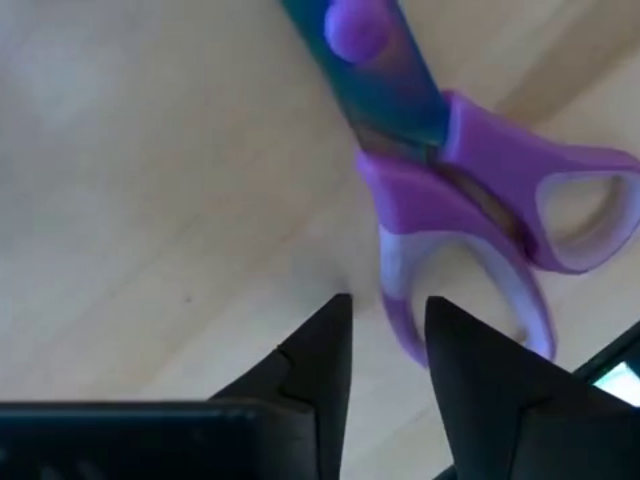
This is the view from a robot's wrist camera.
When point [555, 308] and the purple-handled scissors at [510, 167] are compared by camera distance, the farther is point [555, 308].
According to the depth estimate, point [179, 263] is 90 millimetres from the camera.
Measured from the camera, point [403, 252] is 98 millimetres away.
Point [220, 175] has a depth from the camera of 81 millimetres.
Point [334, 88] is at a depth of 74 millimetres.
